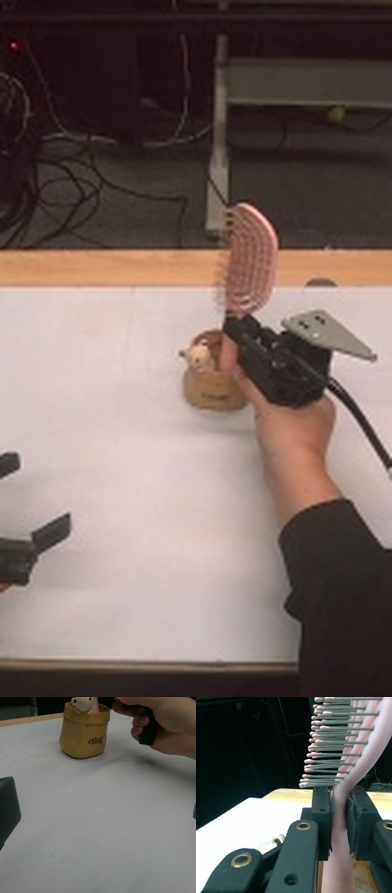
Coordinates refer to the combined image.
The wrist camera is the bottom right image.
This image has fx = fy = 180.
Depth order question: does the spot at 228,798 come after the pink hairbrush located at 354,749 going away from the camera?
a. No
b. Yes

b. Yes

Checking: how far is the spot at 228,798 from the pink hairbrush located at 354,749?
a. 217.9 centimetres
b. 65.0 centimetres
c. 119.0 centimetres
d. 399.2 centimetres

c. 119.0 centimetres

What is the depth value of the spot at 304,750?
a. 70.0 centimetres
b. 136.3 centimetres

b. 136.3 centimetres

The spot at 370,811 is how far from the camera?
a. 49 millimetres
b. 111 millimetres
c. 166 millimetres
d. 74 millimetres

d. 74 millimetres

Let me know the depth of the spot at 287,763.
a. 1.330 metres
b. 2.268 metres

a. 1.330 metres

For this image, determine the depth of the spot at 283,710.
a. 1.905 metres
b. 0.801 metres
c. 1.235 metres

c. 1.235 metres

